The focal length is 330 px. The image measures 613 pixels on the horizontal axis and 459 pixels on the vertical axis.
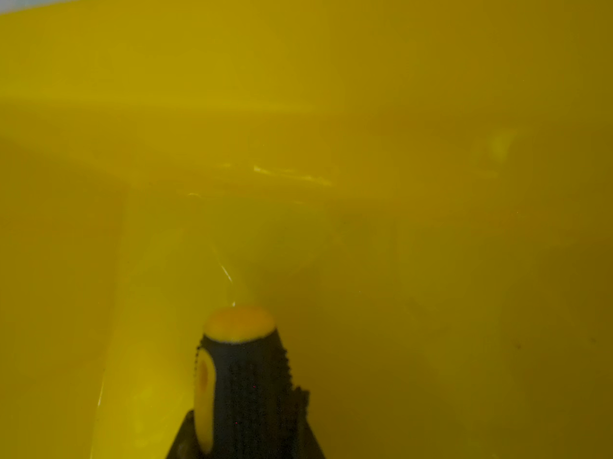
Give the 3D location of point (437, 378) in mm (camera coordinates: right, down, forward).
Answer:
(37, 41, 102)

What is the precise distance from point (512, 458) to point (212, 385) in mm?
84

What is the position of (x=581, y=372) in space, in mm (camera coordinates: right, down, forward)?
(68, 34, 96)

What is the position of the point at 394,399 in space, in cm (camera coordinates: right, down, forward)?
(2.5, 4.8, 10.4)

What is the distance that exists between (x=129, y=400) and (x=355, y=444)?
8.4 centimetres

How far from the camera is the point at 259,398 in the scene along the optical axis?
0.073m

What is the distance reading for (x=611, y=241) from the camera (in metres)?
0.092

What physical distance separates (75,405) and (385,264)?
0.117 meters

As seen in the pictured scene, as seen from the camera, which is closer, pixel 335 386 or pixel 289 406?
pixel 289 406

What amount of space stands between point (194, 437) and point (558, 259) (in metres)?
0.100

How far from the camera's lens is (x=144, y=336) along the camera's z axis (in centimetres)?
11.5

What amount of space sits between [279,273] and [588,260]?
0.079 m

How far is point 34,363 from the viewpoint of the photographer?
3.29 inches

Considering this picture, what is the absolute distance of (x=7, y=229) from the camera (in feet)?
0.231

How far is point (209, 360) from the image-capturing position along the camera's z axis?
7.3cm

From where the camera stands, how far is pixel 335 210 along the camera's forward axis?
105 mm

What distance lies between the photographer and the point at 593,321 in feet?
0.313

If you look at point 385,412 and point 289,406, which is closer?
point 289,406

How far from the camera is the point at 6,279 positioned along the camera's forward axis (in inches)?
2.81

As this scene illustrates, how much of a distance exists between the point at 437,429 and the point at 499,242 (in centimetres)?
5.3
